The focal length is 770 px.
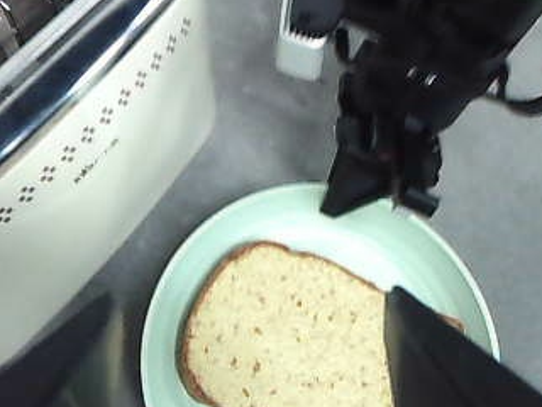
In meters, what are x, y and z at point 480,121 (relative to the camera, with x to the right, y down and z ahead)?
(0.151, -0.059, 0.555)

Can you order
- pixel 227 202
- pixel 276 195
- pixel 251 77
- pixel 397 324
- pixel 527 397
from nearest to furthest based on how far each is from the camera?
pixel 527 397
pixel 397 324
pixel 276 195
pixel 227 202
pixel 251 77

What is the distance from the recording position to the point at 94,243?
451 millimetres

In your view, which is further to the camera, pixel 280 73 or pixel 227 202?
pixel 280 73

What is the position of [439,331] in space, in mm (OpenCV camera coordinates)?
(23, 17, 107)

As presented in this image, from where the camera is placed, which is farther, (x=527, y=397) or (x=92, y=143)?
(x=92, y=143)

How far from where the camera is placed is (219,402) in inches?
16.99

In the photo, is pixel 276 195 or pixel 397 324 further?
pixel 276 195

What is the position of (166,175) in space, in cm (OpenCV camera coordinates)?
(-6.7, -1.8, 49.1)

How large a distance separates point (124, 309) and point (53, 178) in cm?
14.8

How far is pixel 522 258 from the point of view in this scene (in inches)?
20.02

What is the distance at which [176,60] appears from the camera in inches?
16.20

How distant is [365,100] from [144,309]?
19.2 centimetres

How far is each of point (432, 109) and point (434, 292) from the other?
0.424ft

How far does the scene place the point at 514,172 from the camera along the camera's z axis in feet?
1.76

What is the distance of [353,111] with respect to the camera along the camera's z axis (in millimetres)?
447

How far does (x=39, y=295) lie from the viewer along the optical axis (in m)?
0.43

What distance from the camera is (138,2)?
0.36 meters

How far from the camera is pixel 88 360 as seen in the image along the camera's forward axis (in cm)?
10.6

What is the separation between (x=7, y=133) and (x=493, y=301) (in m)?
0.32

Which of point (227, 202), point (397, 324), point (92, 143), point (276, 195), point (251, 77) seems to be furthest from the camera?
point (251, 77)

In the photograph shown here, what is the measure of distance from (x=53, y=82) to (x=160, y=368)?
18.4 cm

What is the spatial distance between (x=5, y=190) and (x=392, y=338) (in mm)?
259
